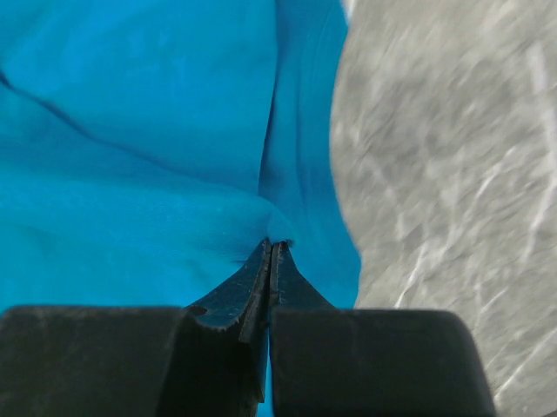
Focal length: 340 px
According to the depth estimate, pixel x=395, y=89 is 0.211 m from the camera.
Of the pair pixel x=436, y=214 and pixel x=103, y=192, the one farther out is pixel x=436, y=214.
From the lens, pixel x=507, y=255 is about 0.254 m away.
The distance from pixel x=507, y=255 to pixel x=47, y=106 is 0.317 m.
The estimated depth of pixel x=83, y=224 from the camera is 0.194 m.
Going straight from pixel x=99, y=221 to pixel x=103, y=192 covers 0.018 m.
